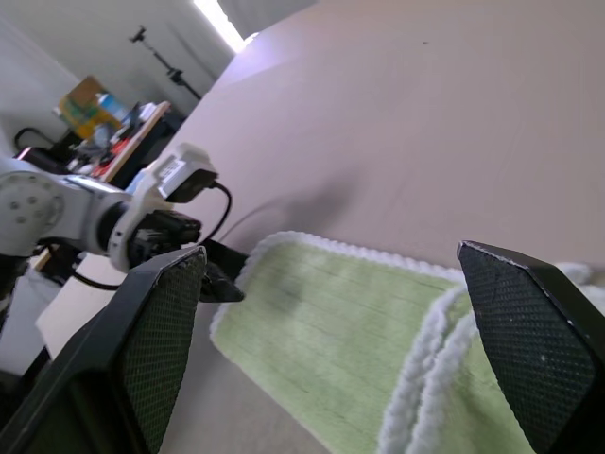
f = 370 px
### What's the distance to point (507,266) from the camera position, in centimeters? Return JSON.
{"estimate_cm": 7.8}

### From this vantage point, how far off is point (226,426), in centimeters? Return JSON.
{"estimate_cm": 25.2}

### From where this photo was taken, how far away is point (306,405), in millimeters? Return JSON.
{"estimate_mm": 225}

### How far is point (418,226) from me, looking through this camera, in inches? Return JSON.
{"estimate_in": 10.0}

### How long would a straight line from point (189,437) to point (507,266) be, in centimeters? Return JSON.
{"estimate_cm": 26.6}

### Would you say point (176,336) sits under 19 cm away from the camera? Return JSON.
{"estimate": true}

